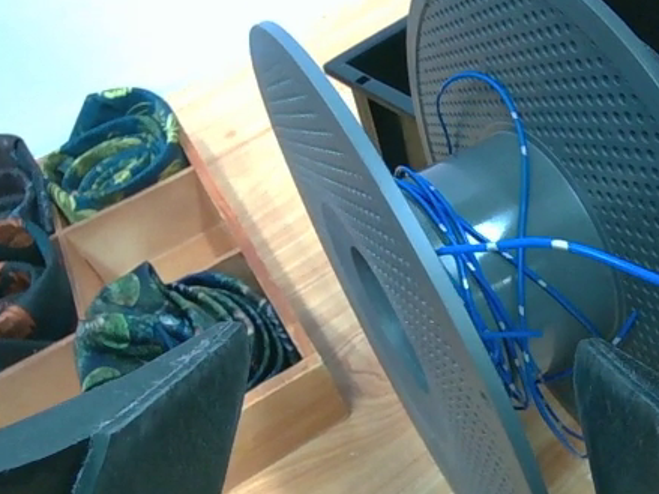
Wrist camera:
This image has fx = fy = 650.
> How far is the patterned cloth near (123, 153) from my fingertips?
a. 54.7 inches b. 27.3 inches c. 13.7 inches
c
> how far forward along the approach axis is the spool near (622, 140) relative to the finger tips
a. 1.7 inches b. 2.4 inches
a
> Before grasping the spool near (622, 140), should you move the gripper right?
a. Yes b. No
a
